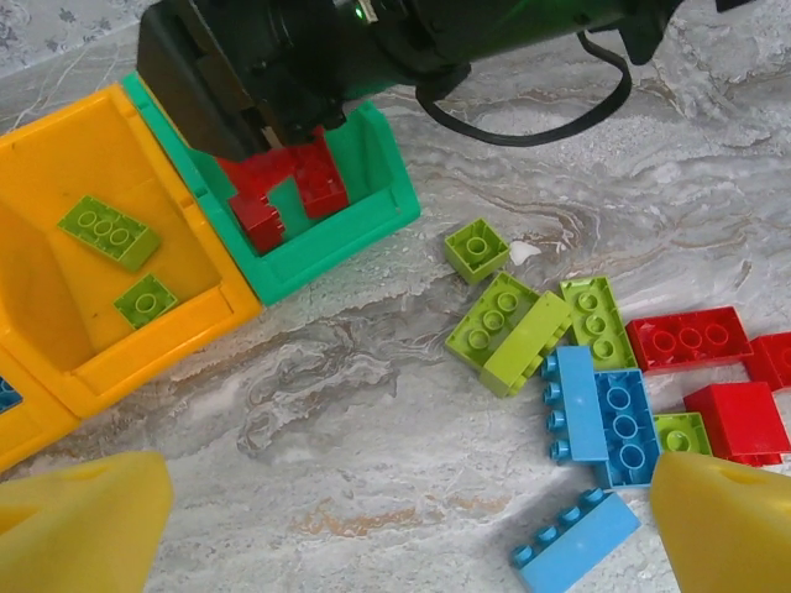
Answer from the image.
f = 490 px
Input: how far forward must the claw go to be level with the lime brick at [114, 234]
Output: 25.1 cm.
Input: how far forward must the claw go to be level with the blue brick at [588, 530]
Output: 9.7 cm.
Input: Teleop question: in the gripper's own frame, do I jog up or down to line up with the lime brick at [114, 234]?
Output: In the end effector's frame, pointing straight at the lime brick at [114, 234] requires the gripper to move down.
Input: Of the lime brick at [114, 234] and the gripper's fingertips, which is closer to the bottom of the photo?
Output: The gripper's fingertips are closer to the bottom edge than the lime brick at [114, 234].
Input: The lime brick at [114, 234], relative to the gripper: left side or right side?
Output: Left, as far as I can tell.
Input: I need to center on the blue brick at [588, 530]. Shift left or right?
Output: Right, no doubt.
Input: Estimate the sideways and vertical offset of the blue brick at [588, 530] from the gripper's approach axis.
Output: It's 9.0 cm right and 13.5 cm down in the gripper's frame.
